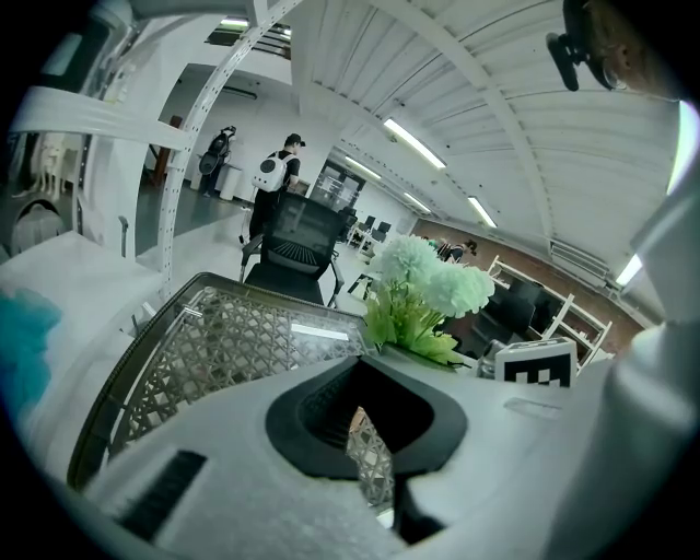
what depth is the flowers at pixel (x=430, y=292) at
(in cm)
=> Close to 12.9 centimetres.
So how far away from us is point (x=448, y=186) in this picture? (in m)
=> Somewhere near 3.106 metres.
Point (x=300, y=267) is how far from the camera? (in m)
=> Roughly 1.165 metres from the viewpoint.
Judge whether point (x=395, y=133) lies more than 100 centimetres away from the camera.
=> Yes.
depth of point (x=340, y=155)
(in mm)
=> 4028 millimetres from the camera.
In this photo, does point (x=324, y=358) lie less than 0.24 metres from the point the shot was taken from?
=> No.
